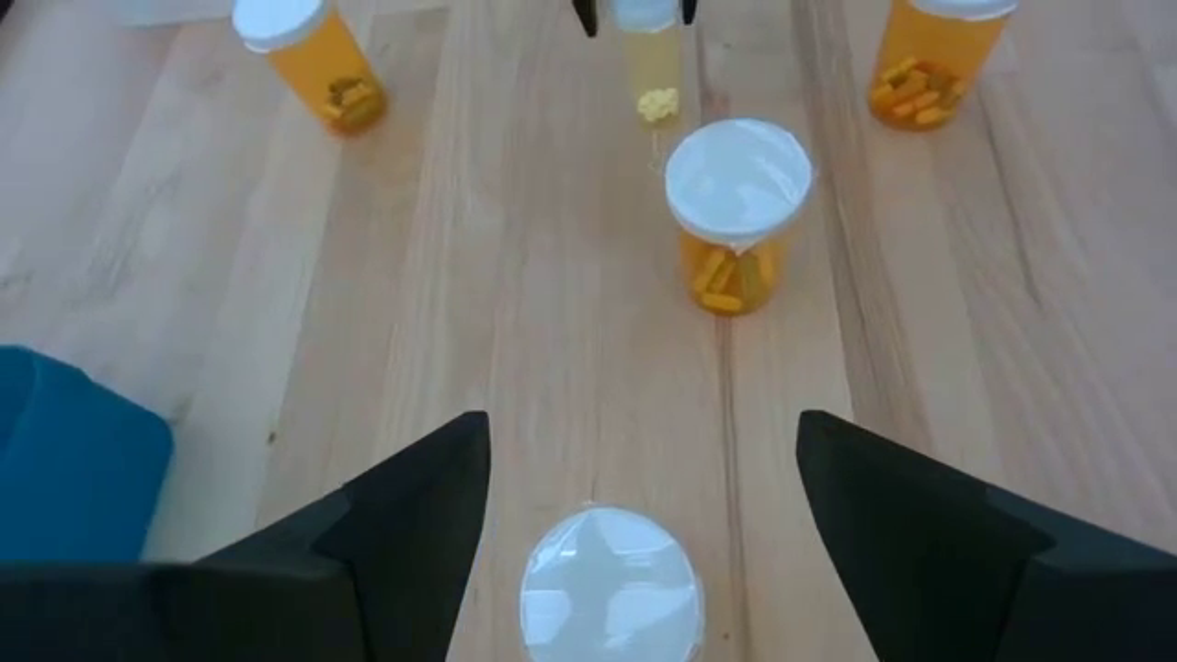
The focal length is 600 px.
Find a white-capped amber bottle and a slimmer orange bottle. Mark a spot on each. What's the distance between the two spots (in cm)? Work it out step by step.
White-capped amber bottle: at (738, 166), depth ≈ 18.7 cm
Slimmer orange bottle: at (291, 30), depth ≈ 25.5 cm
Difference across the image ≈ 19.3 cm
Depth difference = 25.5 - 18.7 = 6.8 cm
Total distance = √(difference across the image² + depth difference²) = √(19.3² + 6.8²) = 20.5 cm
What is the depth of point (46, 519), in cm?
20.3
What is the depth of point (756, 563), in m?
0.201
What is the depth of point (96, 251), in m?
0.314
